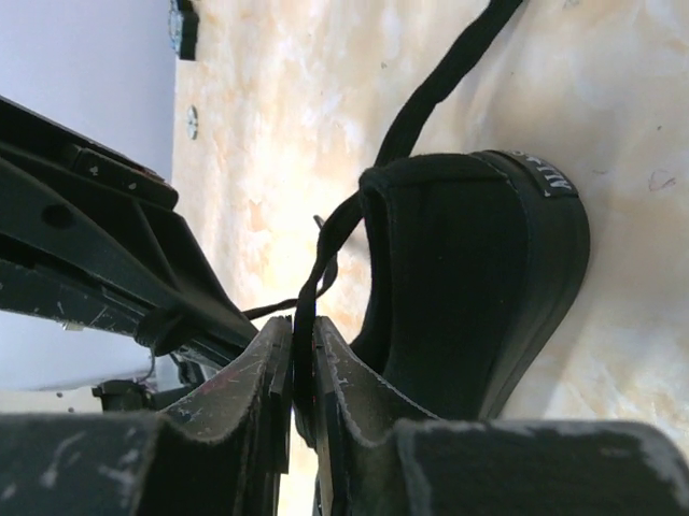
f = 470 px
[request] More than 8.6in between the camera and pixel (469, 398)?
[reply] no
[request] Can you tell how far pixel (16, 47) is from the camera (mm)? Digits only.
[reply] 551
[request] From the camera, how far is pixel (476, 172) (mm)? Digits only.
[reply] 141
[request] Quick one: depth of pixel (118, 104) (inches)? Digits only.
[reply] 25.4
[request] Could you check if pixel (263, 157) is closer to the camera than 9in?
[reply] no
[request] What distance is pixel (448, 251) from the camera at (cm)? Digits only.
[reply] 13.9
